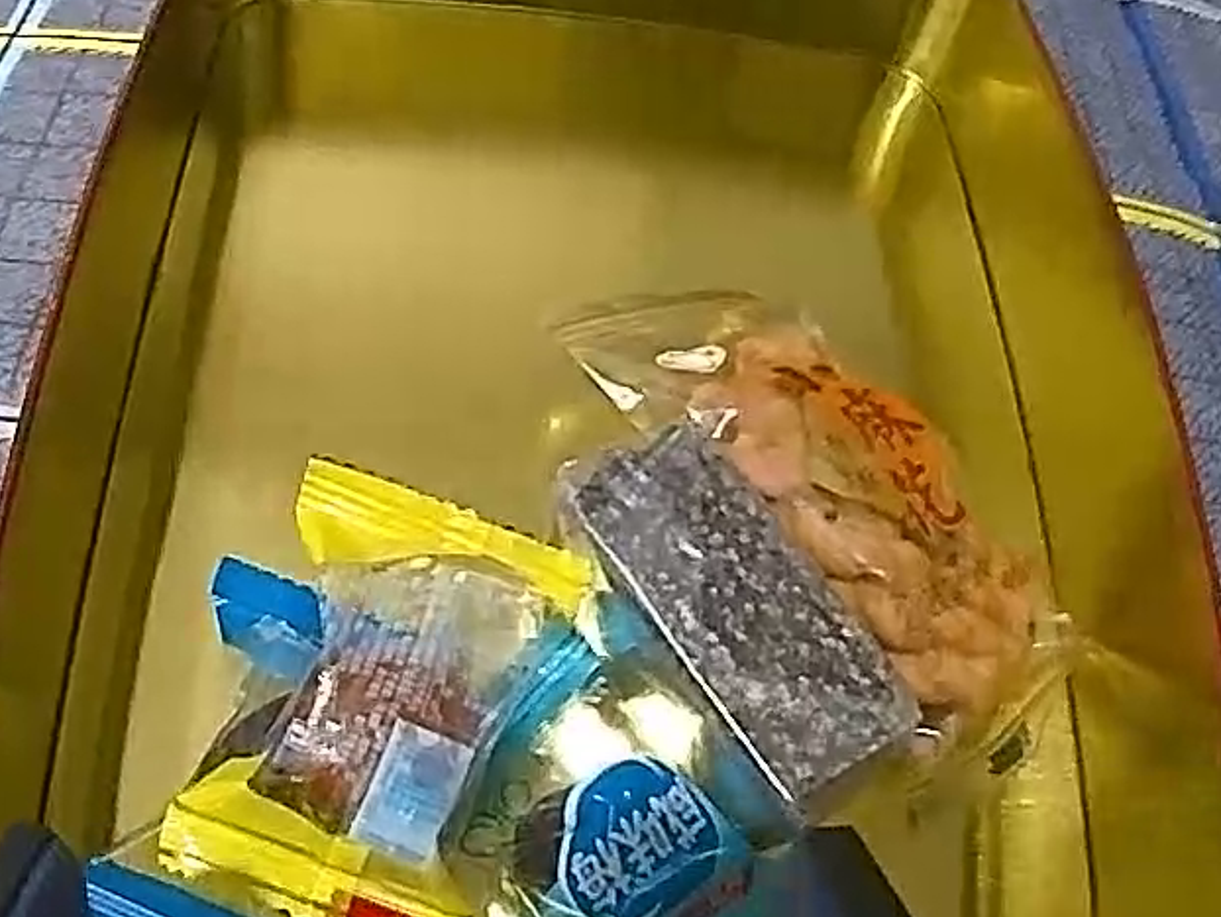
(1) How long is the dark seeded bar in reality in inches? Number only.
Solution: 2.2
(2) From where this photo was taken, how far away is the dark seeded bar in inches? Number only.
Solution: 6.2
